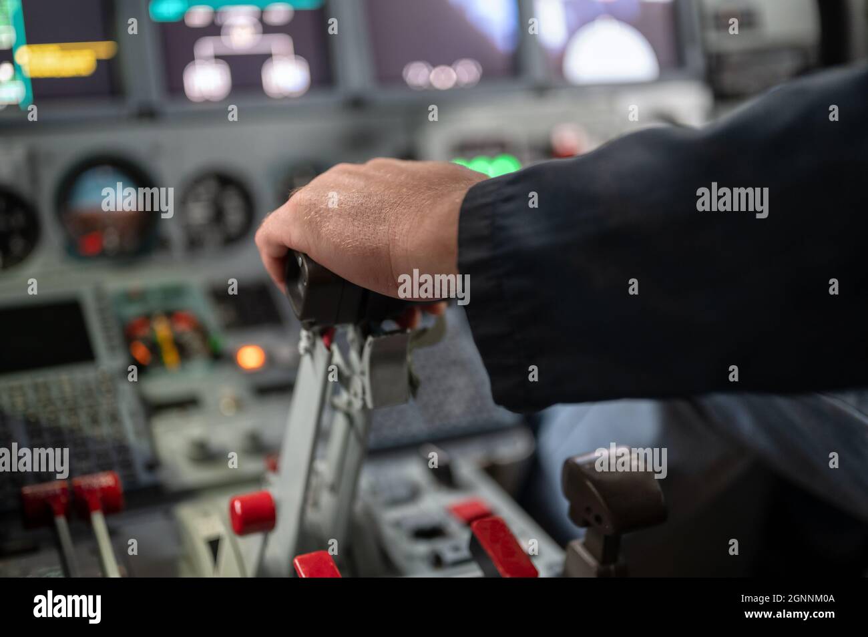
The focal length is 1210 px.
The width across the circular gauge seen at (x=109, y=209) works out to 8.7cm.
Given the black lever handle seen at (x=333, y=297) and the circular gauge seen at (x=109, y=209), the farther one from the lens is the circular gauge.
